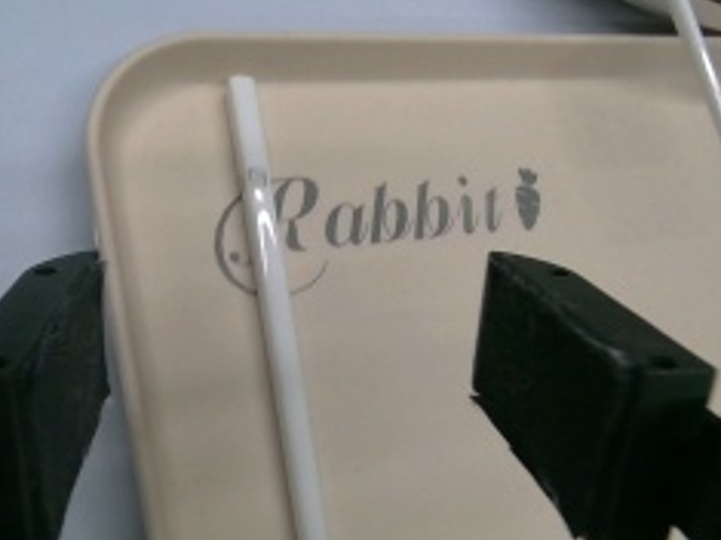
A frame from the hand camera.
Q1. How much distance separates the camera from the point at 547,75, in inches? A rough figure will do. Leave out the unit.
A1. 9

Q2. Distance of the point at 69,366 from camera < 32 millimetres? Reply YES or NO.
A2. NO

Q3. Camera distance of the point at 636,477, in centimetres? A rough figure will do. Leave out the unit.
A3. 8

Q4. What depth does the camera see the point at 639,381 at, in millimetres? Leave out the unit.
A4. 79

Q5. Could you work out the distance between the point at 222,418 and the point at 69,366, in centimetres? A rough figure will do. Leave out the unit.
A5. 7

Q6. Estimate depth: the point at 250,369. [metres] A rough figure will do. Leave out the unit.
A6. 0.15

